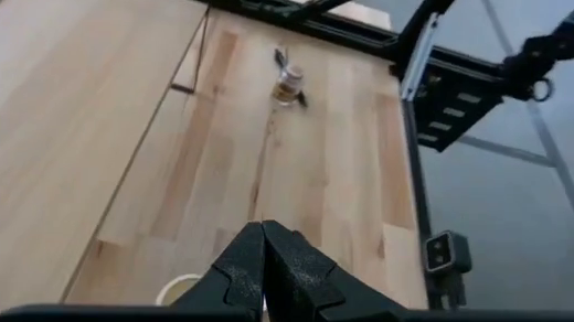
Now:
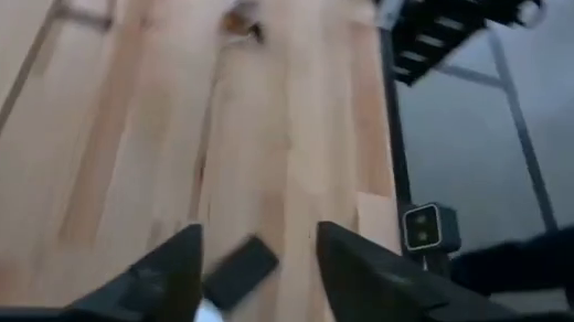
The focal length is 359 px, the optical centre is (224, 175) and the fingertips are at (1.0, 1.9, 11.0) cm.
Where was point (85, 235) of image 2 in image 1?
[169, 234]
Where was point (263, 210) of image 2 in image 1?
[303, 227]
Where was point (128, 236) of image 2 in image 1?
[200, 237]
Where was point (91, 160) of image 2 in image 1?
[175, 183]
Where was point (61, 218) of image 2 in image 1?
[153, 220]
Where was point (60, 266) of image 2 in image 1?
[151, 252]
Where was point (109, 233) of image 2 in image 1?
[186, 234]
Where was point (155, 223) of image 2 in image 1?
[219, 230]
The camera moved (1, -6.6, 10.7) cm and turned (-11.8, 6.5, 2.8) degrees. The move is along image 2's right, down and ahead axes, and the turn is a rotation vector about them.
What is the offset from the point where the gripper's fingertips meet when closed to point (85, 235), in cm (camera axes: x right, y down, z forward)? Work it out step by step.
Same point in image 1: (169, 234)
Lens distortion: small
Without the rotation = (169, 234) rotated by (11.8, -6.5, -2.8) degrees = (128, 164)
Shift in y = 164 − 235 = -71 px
Pixels from centre = 164 − 175 = -11 px
Depth = (focal length × move down − pixels from centre × move ahead) ÷ shift = (359 × (-6.6) − (-11) × 10.7) ÷ (-71) = (-2369.4 − (-117.7)) ÷ (-71) = -2251.7 ÷ (-71) = 31.7 cm
Right of the camera = (x − centre x) × depth ÷ focal length = (85 − 224) × 31.7 ÷ 359 = -12.3 cm
Down from the camera = (y − centre y) × depth ÷ focal length = (235 − 175) × 31.7 ÷ 359 = 5.3 cm
Offset = (right, down, depth) − fingertips = (-12.3, 5.3, 31.7) − (1.0, 1.9, 11.0) = (-13.3, 3.4, 20.7) cm
If I closed now, would that point be between the fingertips? no
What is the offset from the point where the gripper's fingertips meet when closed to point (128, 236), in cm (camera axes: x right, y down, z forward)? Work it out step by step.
Same point in image 1: (200, 237)
Lens distortion: small
Without the rotation = (200, 237) rotated by (11.8, -6.5, -2.8) degrees = (160, 165)
Shift in y = 165 − 236 = -71 px
Pixels from centre = 165 − 175 = -10 px
Depth = (focal length × move down − pixels from centre × move ahead) ÷ shift = (359 × (-6.6) − (-10) × 10.7) ÷ (-71) = (-2369.4 − (-107)) ÷ (-71) = -2262.4 ÷ (-71) = 31.9 cm
Right of the camera = (x − centre x) × depth ÷ focal length = (128 − 224) × 31.9 ÷ 359 = -8.5 cm
Down from the camera = (y − centre y) × depth ÷ focal length = (236 − 175) × 31.9 ÷ 359 = 5.4 cm
Offset = (right, down, depth) − fingertips = (-8.5, 5.4, 31.9) − (1.0, 1.9, 11.0) = (-9.5, 3.5, 20.9) cm
If I closed now, would that point be between the fingertips? no
